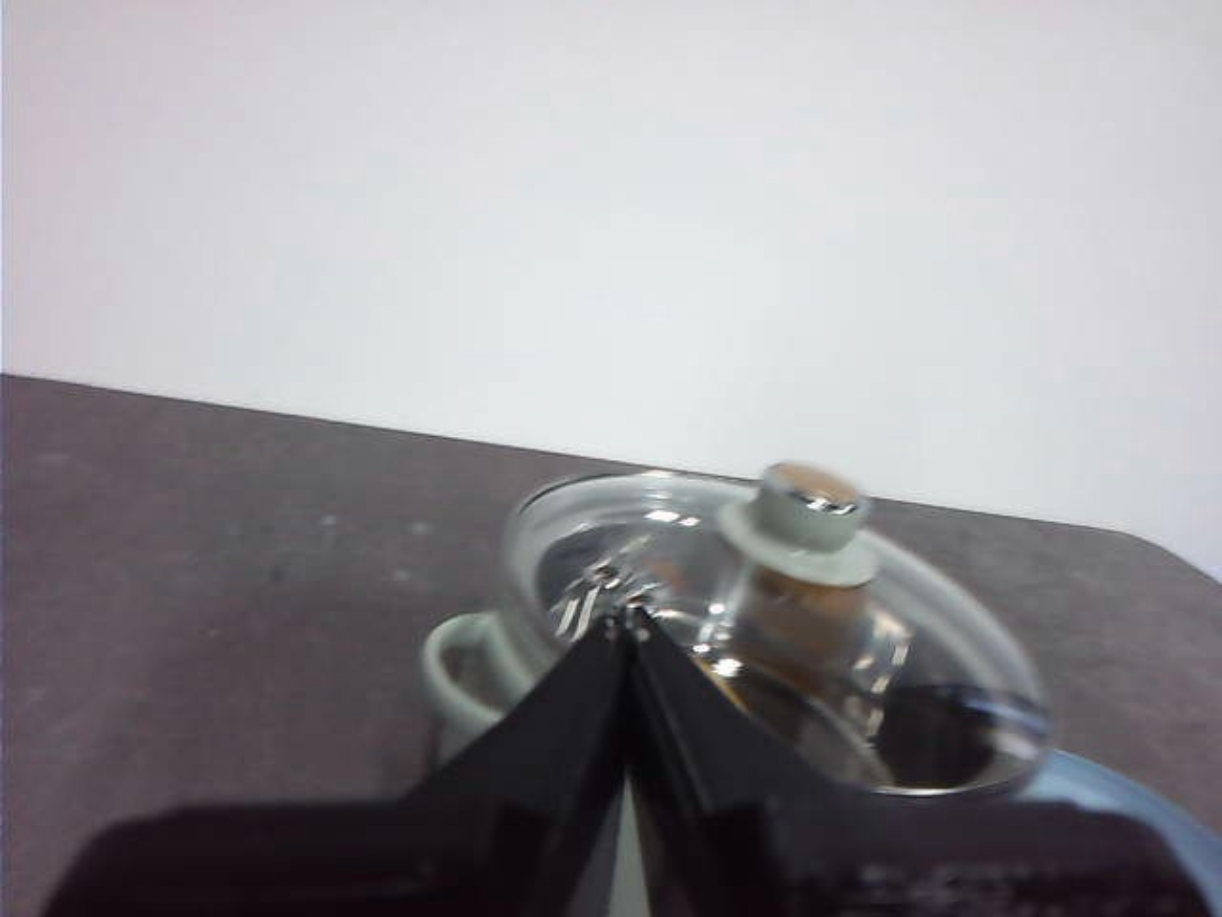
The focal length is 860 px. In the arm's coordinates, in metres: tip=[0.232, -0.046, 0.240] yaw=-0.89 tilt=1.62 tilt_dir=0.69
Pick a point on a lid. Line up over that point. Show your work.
Lid: at (774, 640)
Where the gripper would land: below the image
Error right in the image ≈ 0.096 m
Error up in the image ≈ 0.226 m
Image right, in the arm's axes = (cos(yaw), sin(yaw)) = (cos(-0.89), sin(-0.89)) = (0.629, -0.777)
Image up, in the arm's axes = (-sin(yaw), cos(yaw)) = (0.777, 0.629)
Move = error right × image right + error up × image up = 0.096 × (0.629, -0.777) + 0.226 × (0.777, 0.629) = (0.236, 0.068) m
New position = tip + move = (0.232, -0.046) + (0.236, 0.068) = (0.468, 0.022) m
Length of the move = √(0.236² + 0.068²) = 0.246 m
Lined up to begin with (within 0.02 m)? 0.246 ≥ 0.02, so no
